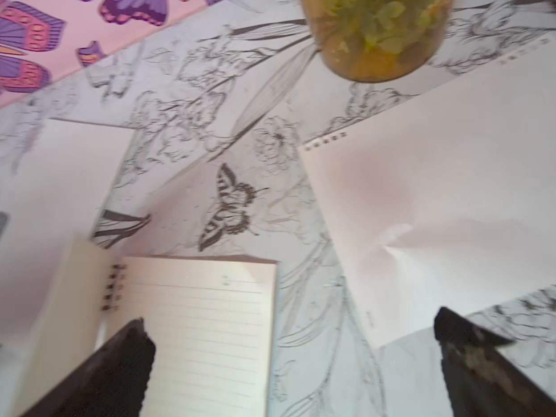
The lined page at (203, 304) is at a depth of 29.3cm.
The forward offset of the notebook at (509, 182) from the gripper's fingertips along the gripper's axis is 15.7cm.
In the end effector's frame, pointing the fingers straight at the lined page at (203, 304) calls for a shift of 8.9cm left and 15.4cm down.
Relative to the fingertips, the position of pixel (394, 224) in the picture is higher.
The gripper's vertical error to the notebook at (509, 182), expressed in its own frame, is 3.4cm down.
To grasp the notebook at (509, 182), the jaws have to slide right.
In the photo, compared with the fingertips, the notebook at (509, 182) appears higher.
